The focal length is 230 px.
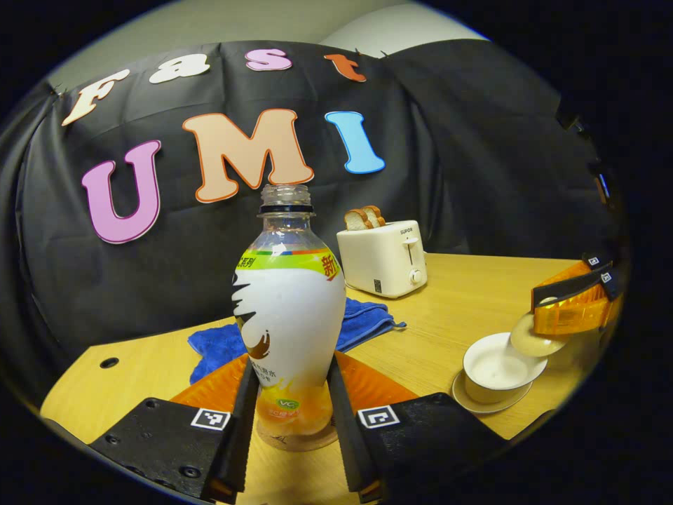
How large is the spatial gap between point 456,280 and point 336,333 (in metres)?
0.512

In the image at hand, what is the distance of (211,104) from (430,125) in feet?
3.334

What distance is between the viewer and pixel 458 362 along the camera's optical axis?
9.28 inches

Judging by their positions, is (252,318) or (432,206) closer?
(252,318)

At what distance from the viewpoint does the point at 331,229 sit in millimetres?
729

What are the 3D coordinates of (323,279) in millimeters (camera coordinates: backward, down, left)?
(-97, 13, 5)

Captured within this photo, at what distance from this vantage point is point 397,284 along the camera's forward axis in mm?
486

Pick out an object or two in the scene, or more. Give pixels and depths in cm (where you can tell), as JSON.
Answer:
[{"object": "coaster", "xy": [296, 440]}, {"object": "teacup", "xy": [500, 370]}, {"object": "lid", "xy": [535, 340]}, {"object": "counter", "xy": [447, 308], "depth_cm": 39.3}, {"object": "water bottle", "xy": [289, 308]}]

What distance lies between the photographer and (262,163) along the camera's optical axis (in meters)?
0.584

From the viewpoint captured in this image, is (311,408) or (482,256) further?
(482,256)

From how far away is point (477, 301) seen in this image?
0.385m

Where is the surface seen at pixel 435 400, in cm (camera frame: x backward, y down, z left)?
(-6.8, 6.8, -4.6)

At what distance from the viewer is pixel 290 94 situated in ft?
1.981

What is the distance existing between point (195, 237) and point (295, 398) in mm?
578

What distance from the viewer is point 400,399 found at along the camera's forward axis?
0.079 m

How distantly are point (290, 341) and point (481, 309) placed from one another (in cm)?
40.1

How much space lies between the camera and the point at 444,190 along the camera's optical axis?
0.976 m

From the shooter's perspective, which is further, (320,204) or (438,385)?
(320,204)
